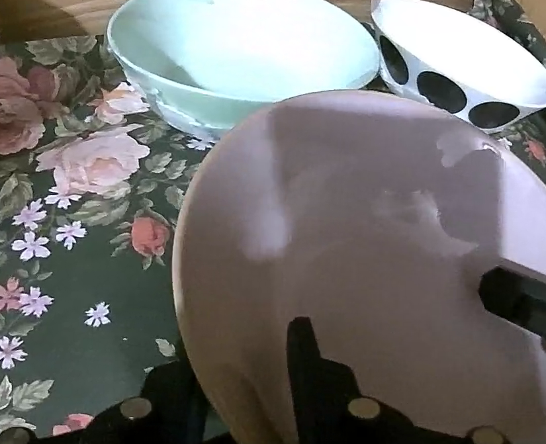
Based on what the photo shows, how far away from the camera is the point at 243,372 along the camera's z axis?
0.330 ft

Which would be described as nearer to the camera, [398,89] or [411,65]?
[411,65]

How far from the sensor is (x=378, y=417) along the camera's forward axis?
0.073 metres

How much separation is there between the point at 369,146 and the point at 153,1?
0.525ft

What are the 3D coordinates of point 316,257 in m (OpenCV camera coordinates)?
(0.017, 0.014, 0.158)

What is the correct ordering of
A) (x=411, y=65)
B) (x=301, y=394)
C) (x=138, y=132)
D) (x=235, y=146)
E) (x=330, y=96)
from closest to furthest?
(x=301, y=394) < (x=235, y=146) < (x=330, y=96) < (x=138, y=132) < (x=411, y=65)

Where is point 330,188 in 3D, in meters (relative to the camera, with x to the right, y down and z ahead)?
(0.023, -0.013, 0.161)

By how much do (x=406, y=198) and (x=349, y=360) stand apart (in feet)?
0.242

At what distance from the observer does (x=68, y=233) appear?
6.16 inches

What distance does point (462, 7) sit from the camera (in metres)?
0.331

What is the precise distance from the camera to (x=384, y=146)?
164mm

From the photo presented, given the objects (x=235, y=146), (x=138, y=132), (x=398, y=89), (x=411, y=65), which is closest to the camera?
(x=235, y=146)

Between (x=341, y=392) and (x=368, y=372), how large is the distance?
63mm

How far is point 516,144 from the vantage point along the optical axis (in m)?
0.258

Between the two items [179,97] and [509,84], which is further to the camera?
[509,84]

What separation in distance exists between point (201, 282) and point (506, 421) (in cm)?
11.9

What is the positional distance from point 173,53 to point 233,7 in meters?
0.054

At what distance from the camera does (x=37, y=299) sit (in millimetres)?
138

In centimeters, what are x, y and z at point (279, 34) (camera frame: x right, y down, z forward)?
(0.5, -12.3, 24.8)

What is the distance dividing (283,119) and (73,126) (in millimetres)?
127

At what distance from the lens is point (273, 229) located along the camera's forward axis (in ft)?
0.479

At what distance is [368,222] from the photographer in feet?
0.552

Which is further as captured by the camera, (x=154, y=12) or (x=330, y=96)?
(x=154, y=12)
